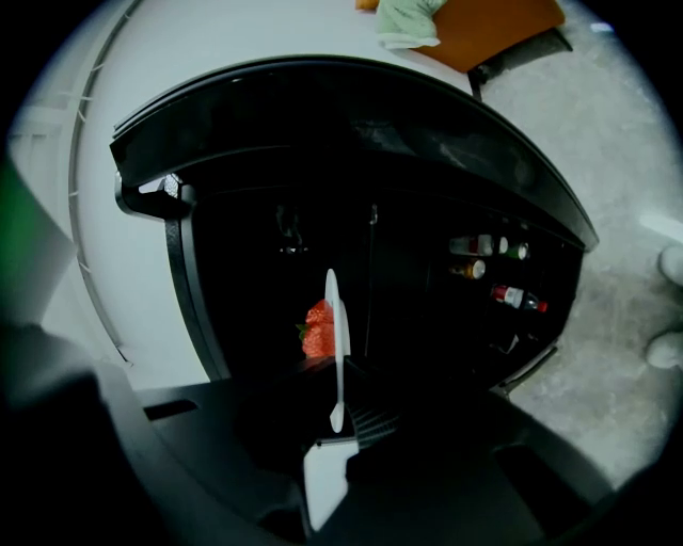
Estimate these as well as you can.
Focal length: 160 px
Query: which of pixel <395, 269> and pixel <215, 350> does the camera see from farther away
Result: pixel <395, 269>
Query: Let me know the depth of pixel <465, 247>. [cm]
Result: 39.6
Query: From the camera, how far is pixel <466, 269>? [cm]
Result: 39.2
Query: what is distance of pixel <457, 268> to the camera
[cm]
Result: 42.6
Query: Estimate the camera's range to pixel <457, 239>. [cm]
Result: 42.4
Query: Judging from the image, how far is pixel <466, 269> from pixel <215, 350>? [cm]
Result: 55.5
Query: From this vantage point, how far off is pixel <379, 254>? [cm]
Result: 43.4
